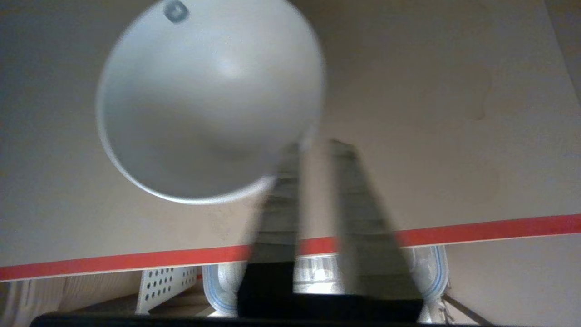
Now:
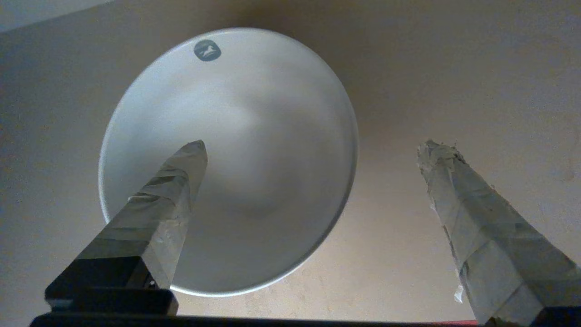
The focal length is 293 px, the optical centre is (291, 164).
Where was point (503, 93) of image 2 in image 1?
[432, 50]
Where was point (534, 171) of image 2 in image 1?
[452, 114]
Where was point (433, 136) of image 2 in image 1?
[373, 84]
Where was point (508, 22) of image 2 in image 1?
out of view
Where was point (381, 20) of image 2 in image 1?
out of view
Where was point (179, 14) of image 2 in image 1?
out of view
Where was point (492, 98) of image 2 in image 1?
[423, 54]
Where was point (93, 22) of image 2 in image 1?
out of view
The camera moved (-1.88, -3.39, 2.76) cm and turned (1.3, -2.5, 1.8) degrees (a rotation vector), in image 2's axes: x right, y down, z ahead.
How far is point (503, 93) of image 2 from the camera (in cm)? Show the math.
In image 1: (432, 50)
Lens distortion: small
With the camera's turn undone = (432, 50) rotated by (-1.3, 2.5, -1.8) degrees = (443, 51)
Shift in x = 443 - 503 = -60 px
Pixels from centre = 443 - 291 = 152 px
Depth = (focal length · move right - pixels from centre · move ahead) / shift = (293 · (-1.88) - 152 · 2.76) / (-60) = (-550.84 - 419.52) / (-60) = -970.36 / (-60) = 16.2 cm
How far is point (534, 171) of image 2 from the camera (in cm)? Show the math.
In image 1: (452, 114)
Lens distortion: small
With the camera's turn undone = (452, 114) rotated by (-1.3, 2.5, -1.8) degrees = (467, 114)
Shift in x = 467 - 534 = -67 px
Pixels from centre = 467 - 291 = 176 px
Depth = (focal length · move right - pixels from centre · move ahead) / shift = (293 · (-1.88) - 176 · 2.76) / (-67) = (-550.84 - 485.76) / (-67) = -1036.6 / (-67) = 15.5 cm
